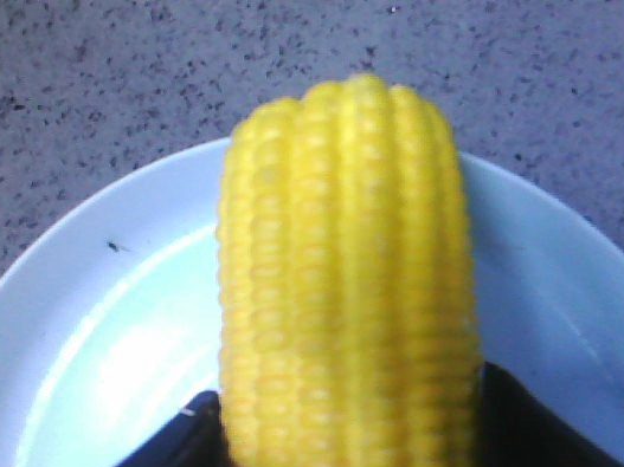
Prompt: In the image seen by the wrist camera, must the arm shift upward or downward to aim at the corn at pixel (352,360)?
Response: Up

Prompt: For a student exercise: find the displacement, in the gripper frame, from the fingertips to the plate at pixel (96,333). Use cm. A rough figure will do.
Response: Left by 7 cm / up by 0 cm / forward by 3 cm

